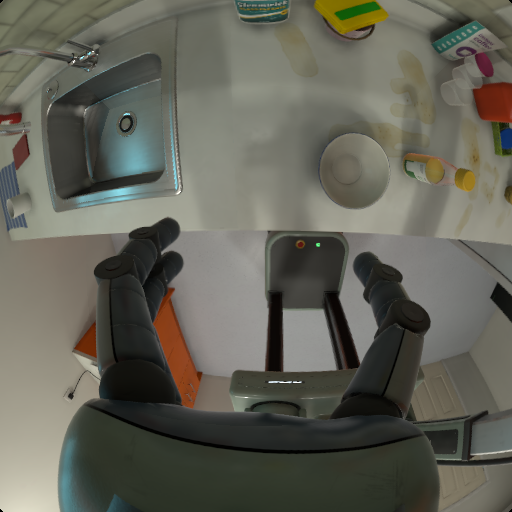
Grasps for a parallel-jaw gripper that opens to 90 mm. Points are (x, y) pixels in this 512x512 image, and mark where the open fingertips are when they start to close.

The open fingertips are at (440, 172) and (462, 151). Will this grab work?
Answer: No

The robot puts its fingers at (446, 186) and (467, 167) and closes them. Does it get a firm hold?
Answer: Yes

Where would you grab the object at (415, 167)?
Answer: [[449, 159], [463, 194]]

